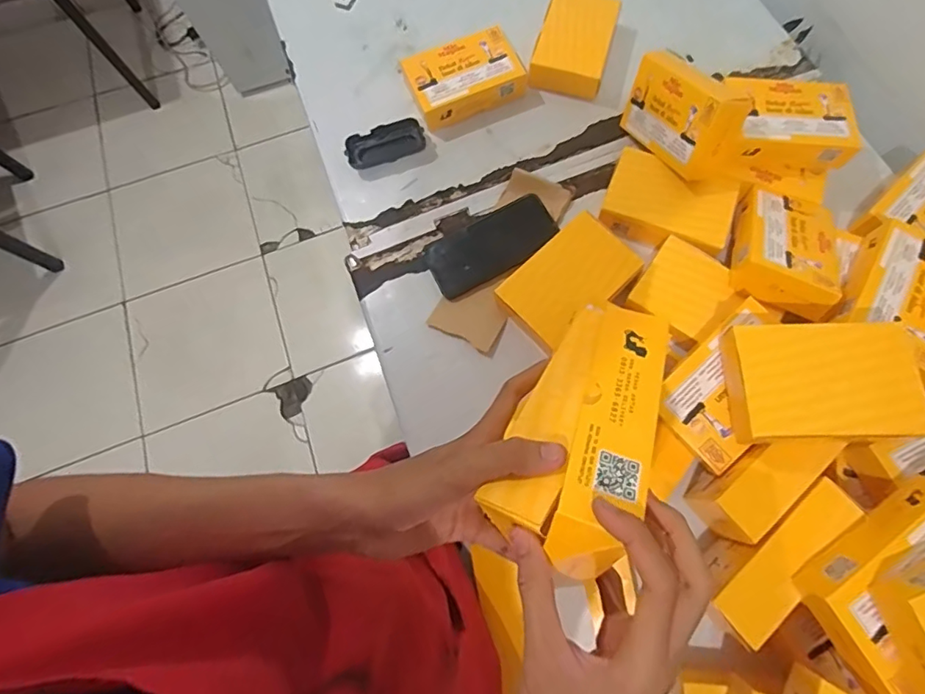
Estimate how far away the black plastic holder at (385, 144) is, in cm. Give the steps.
Opposite edges: (344, 155), (425, 132)
Real size across the view ≈ 12.1 cm
Size in the image = √((425 - 344)² + (155 - 132)²) = 84 px
Focal length ≈ 540 px
Distance from the camera = focal length × real size / size in the image = 540 × 12.1 / 84 = 77.8 cm
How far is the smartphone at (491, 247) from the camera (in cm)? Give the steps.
Opposite edges: (432, 276), (552, 216)
Real size across the view ≈ 17.7 cm
Size in the image = √((552 - 432)² + (276 - 216)²) = 134 px
Distance from the camera = focal length × real size / size in the image = 540 × 17.7 / 134 = 71.3 cm
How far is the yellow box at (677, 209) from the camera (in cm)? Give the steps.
Opposite edges: (607, 187), (731, 230)
Real size across the view ≈ 17.3 cm
Size in the image = √((731 - 607)² + (230 - 187)²) = 131 px
Distance from the camera = focal length × real size / size in the image = 540 × 17.3 / 131 = 71.3 cm
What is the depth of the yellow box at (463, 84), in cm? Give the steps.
Opposite edges: (413, 97), (518, 56)
Real size across the view ≈ 16.7 cm
Size in the image = √((518 - 413)² + (97 - 56)²) = 113 px
Distance from the camera = focal length × real size / size in the image = 540 × 16.7 / 113 = 79.8 cm
